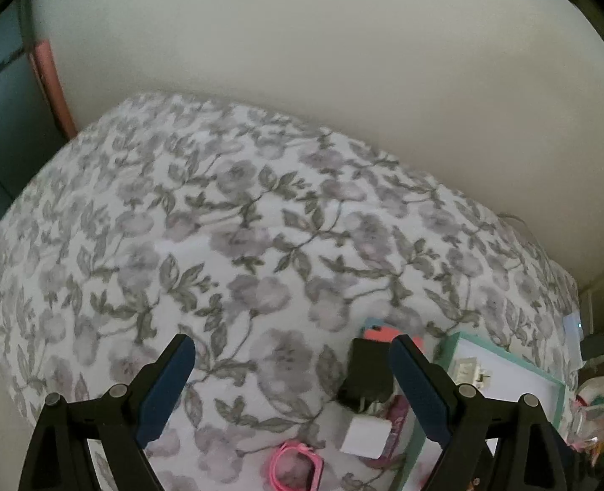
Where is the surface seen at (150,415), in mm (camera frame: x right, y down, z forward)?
(-47, 52, 58)

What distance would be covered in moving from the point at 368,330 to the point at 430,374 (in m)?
0.17

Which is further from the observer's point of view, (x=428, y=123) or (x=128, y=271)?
(x=428, y=123)

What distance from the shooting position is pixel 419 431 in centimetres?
19.8

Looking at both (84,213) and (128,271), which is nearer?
(128,271)

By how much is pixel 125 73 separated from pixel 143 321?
77.5 cm

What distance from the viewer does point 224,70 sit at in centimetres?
46.0

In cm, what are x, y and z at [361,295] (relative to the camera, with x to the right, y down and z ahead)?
(6.8, 5.6, 28.9)

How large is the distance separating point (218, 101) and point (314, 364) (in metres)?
0.55

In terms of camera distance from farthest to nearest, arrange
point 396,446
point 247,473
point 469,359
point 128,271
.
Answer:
point 128,271 → point 469,359 → point 396,446 → point 247,473

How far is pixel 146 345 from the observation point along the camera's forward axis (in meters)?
0.23

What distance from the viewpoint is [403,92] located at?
0.37 metres

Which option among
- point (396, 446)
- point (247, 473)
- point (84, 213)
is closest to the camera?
point (247, 473)

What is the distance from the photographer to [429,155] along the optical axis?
0.43 metres

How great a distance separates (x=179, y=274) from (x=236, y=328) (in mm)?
96

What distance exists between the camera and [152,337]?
0.24 meters

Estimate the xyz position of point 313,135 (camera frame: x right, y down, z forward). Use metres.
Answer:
(0.022, -0.200, 0.442)

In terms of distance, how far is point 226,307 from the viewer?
0.27 metres

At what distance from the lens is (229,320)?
0.850 feet

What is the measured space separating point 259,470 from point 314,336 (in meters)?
0.15

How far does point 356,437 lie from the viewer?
7.28 inches

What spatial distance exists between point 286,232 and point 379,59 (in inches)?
13.25

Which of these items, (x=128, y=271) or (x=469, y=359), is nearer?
(x=469, y=359)
